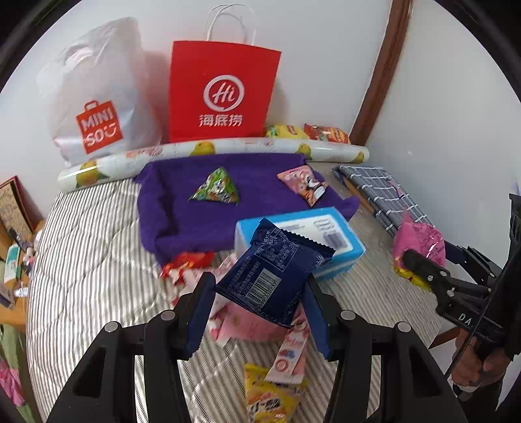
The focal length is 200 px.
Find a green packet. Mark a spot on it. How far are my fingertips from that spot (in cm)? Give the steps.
Where the fingertips would meet: pixel (256, 278), depth: about 13.1 cm
Green packet: pixel (216, 191), depth: about 31.0 cm
Forward = object depth - fingertip depth = 31.0 - 13.1 = 17.9 cm
Right of the fingertips: about -6.3 cm
Down from the fingertips: about -9.0 cm
Straight-line distance = sqrt(forward^2 + right^2 + down^2) = sqrt(17.9^2 + (-6.3)^2 + (-9.0)^2) = 21.0 cm
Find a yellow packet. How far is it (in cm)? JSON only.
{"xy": [270, 393], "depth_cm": 13.0}
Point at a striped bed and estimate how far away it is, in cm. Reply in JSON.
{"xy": [91, 260], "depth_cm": 21.2}
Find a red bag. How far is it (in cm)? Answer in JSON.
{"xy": [223, 91], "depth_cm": 33.6}
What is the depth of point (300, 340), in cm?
17.4
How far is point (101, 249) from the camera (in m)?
0.230
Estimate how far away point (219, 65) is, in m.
0.289
